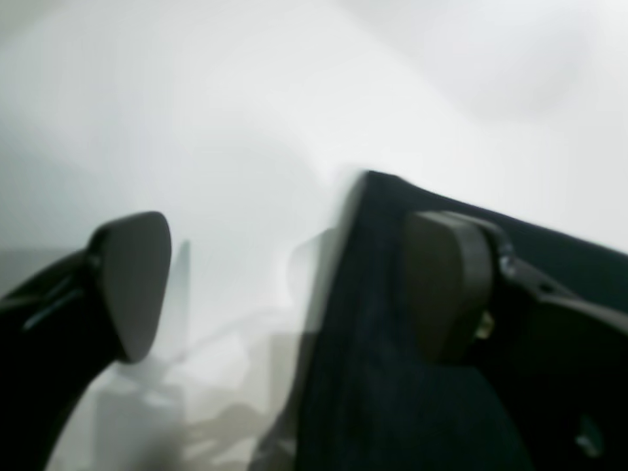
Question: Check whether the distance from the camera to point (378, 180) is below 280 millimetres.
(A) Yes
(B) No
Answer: A

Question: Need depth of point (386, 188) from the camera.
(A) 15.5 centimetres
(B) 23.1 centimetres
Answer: A

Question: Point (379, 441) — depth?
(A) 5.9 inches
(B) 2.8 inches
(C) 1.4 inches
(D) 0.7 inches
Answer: A

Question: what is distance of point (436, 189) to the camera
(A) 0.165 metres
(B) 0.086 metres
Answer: A

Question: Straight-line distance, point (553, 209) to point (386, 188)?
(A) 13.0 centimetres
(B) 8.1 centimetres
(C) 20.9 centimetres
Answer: B

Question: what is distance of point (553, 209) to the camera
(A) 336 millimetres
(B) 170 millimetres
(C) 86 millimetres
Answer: B

